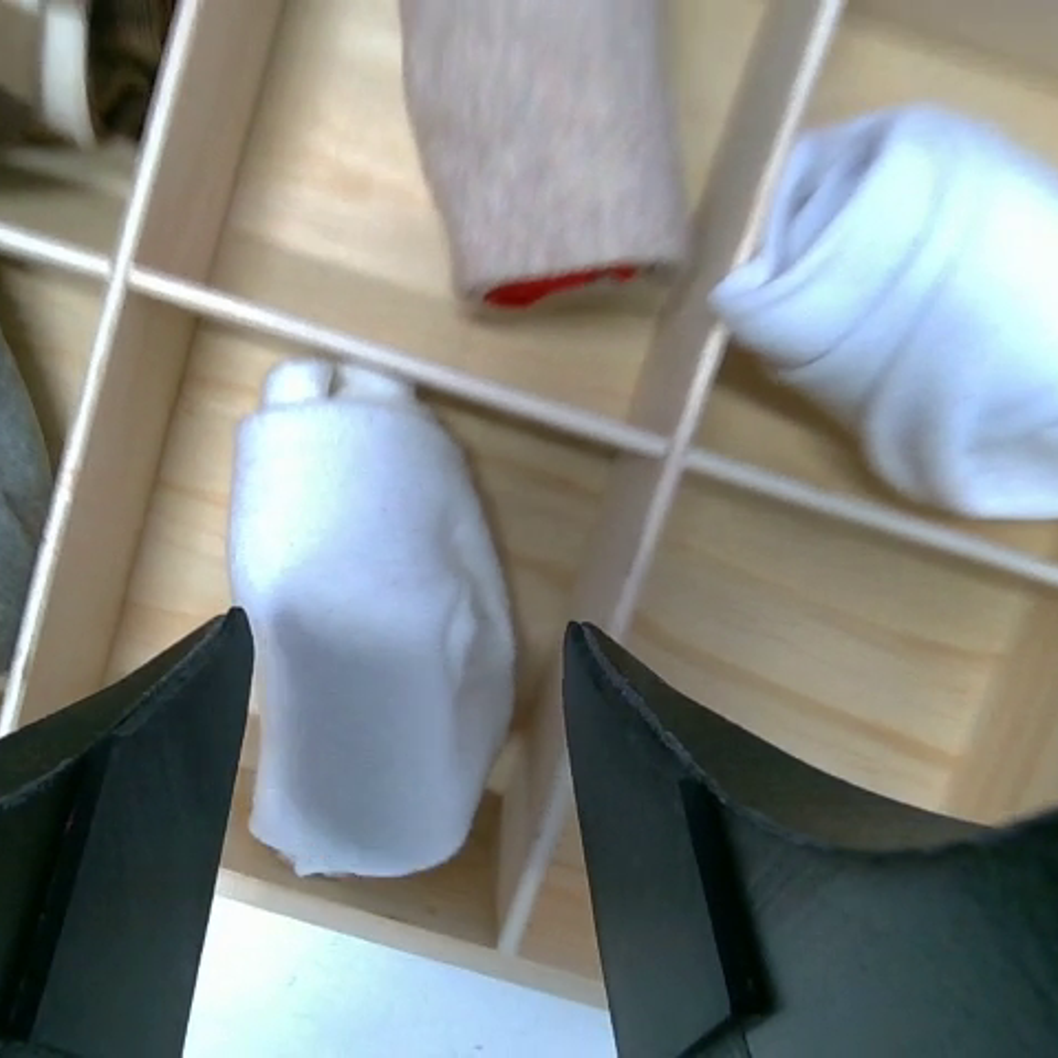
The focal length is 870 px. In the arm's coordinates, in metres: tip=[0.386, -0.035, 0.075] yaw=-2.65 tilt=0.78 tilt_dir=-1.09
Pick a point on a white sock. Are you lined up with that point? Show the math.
White sock: pixel (366, 571)
Where the gripper would land if lowered vertically: (408, 616)
Error right in the picture ~ -0.009 m
Error up in the picture ~ 0.009 m
Picture right, in the arm's axes = (cos(yaw), sin(yaw)) = (cos(-2.65), sin(-2.65)) = (-0.882, -0.472)
Picture up, in the arm's axes = (-sin(yaw), cos(yaw)) = (0.472, -0.882)
Move = error right * picture right + error up * picture up = -0.009 * (-0.882, -0.472) + 0.009 * (0.472, -0.882) = (0.012, -0.004) m
New position = tip + move = (0.386, -0.035) + (0.012, -0.004) = (0.398, -0.039) m
Distance to move = sqrt(0.012**2 + (-0.004)**2) = 0.013 m
Lined up (within 0.02 m)? 0.013 < 0.02, so yes
